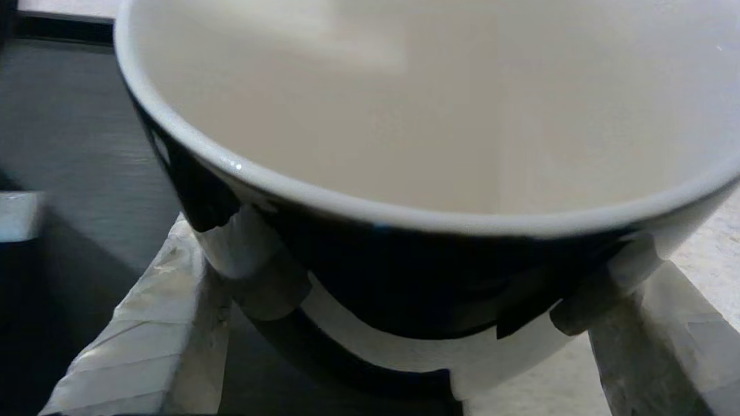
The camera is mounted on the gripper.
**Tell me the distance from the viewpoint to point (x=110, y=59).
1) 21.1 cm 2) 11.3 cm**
1

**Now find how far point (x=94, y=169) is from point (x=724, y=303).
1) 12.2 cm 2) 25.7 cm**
2

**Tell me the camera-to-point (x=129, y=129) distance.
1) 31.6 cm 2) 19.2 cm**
2

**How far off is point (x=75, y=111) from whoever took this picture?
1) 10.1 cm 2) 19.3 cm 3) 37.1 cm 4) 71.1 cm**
2

